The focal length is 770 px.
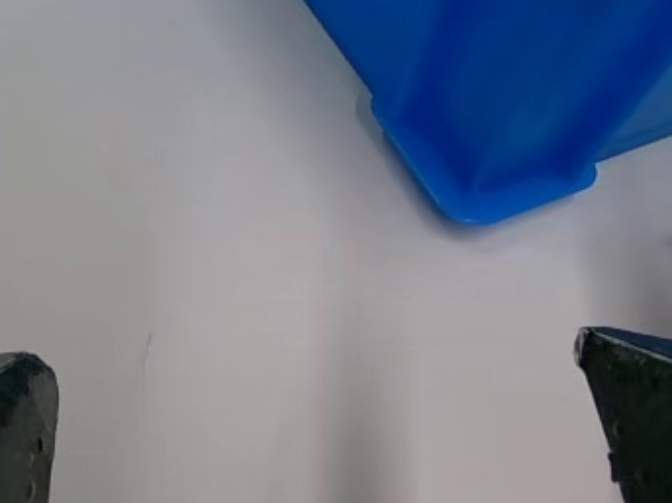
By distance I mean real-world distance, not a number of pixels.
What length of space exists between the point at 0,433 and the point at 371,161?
159mm

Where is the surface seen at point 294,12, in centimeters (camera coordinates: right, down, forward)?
(-1.3, -7.4, 24.7)

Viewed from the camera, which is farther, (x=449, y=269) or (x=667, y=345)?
(x=449, y=269)

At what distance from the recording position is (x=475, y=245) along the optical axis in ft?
0.68

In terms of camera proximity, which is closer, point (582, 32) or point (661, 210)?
point (582, 32)

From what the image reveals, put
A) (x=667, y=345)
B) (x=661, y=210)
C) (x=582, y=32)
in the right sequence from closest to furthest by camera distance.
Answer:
(x=667, y=345) → (x=582, y=32) → (x=661, y=210)

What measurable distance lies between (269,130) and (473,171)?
56 millimetres

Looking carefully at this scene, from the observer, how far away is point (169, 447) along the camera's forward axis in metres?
0.16

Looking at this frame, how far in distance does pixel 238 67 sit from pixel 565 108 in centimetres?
9.2

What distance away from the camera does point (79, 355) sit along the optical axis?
16.9 centimetres

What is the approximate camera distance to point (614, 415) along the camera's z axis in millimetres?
93

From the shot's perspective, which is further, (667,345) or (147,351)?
(147,351)

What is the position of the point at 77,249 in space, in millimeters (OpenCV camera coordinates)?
(-63, -1, 184)

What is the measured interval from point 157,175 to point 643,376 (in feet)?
0.47

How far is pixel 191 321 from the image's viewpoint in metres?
0.18

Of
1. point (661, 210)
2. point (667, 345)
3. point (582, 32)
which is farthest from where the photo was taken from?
point (661, 210)

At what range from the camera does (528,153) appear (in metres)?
0.20

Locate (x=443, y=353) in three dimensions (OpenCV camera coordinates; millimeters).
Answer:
(25, 25, 187)

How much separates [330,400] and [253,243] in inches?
1.78

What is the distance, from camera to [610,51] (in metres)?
0.17

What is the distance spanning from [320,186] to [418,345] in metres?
0.05

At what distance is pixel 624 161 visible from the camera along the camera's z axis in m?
0.24

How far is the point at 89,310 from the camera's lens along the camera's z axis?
17.5 centimetres
